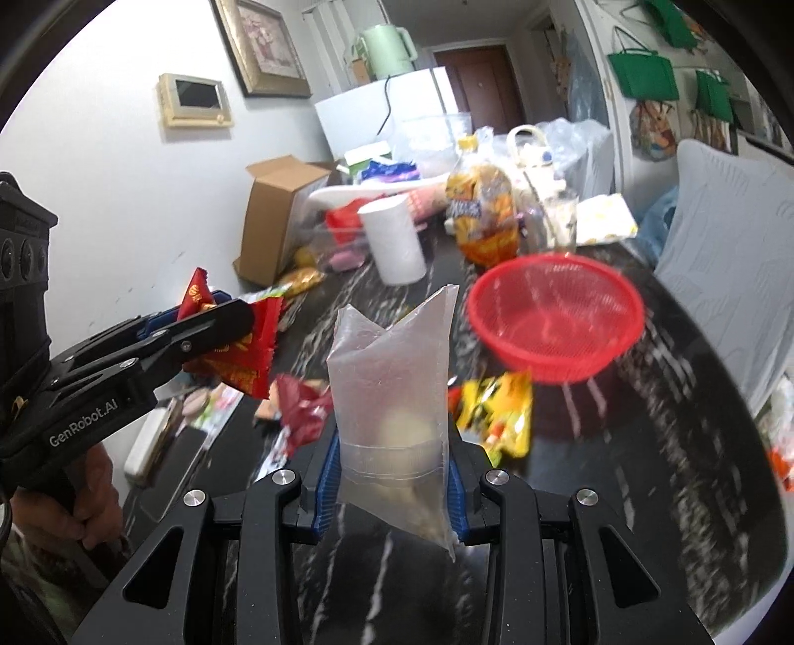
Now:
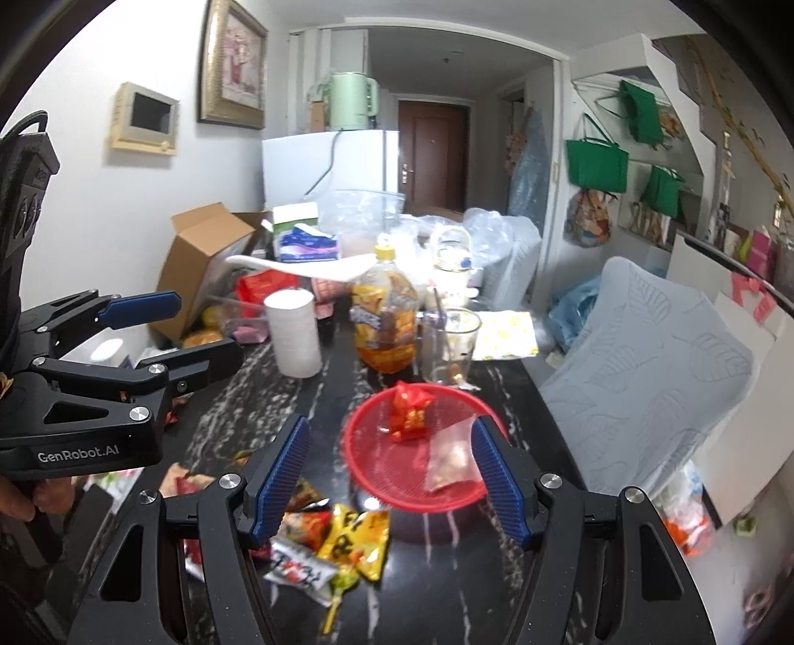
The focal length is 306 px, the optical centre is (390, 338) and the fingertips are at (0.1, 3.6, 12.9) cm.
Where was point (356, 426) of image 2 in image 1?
[477, 295]
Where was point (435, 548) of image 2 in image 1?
[583, 422]
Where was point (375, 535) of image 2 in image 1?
[517, 401]
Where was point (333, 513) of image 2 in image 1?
[464, 389]
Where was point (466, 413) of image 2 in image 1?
[586, 276]
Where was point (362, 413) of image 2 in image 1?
[481, 283]
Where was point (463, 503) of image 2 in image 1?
[605, 360]
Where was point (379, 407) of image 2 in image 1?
[497, 279]
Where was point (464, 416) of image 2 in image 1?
[585, 279]
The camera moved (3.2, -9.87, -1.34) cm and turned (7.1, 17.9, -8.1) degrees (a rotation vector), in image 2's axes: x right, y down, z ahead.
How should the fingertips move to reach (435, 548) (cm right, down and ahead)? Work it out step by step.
In image 1: (583, 422)
Lens distortion: too large to triangulate
Depth by eye ~ 25.5 cm
Right of the camera ~ 4.6 cm
Down from the camera ~ 21.3 cm
Offset = (right, down, depth) - fingertips = (4.6, 21.3, 25.5) - (0.1, 3.6, 12.9) = (4.5, 17.7, 12.6) cm
Would closing now pinch that exact spot? no
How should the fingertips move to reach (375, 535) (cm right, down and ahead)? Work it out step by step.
In image 1: (517, 401)
Lens distortion: too large to triangulate
Depth by eye ~ 24.4 cm
Right of the camera ~ -1.4 cm
Down from the camera ~ 18.4 cm
Offset = (right, down, depth) - fingertips = (-1.4, 18.4, 24.4) - (0.1, 3.6, 12.9) = (-1.5, 14.8, 11.5) cm
Would closing now pinch that exact spot? no
